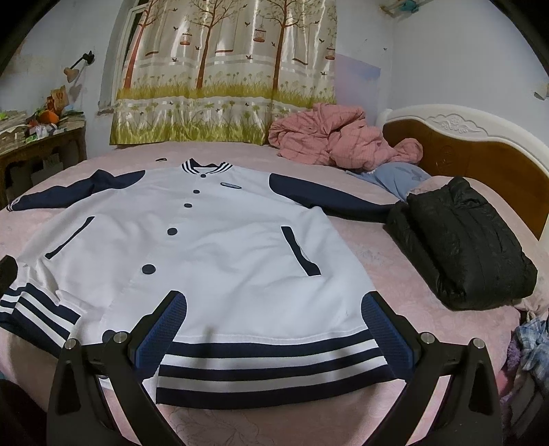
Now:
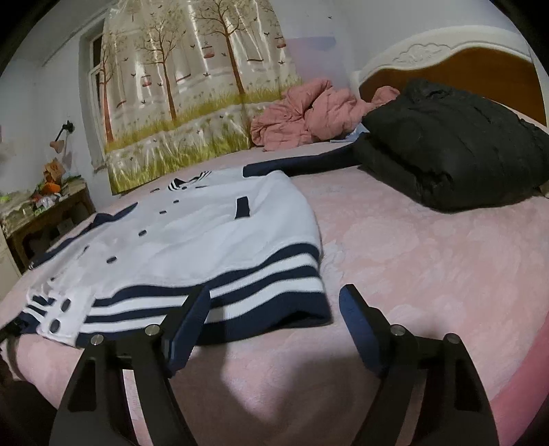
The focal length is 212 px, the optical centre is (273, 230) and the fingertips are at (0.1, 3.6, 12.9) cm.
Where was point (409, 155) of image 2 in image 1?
[443, 260]
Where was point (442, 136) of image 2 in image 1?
[469, 260]
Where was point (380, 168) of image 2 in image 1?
[412, 250]
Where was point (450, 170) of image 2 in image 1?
[466, 288]
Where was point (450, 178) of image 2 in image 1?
[465, 295]
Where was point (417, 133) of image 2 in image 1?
[455, 248]
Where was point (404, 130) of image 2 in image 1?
[446, 237]
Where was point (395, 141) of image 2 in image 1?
[435, 241]
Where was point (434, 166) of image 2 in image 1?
[459, 282]
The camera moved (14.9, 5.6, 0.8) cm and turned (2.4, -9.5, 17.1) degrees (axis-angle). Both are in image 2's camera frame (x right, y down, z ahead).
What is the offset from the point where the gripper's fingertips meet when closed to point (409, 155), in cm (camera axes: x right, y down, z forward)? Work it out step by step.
Same point in image 1: (443, 260)
Lens distortion: too large to triangulate
Depth ≈ 19.5 cm
Right of the camera ≈ 15.6 cm
Down from the camera ≈ -8.7 cm
From the fingertips = (right, down, depth) - fingertips = (15.6, -8.7, 19.5) - (0.1, 3.6, 12.9) = (15.5, -12.3, 6.6) cm
Between the fingers? no
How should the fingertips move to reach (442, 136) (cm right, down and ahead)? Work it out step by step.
Same point in image 1: (469, 260)
Lens distortion: too large to triangulate
Depth ≈ 15.1 cm
Right of the camera ≈ 17.5 cm
Down from the camera ≈ -9.8 cm
From the fingertips = (right, down, depth) - fingertips = (17.5, -9.8, 15.1) - (0.1, 3.6, 12.9) = (17.4, -13.4, 2.2) cm
Between the fingers? no
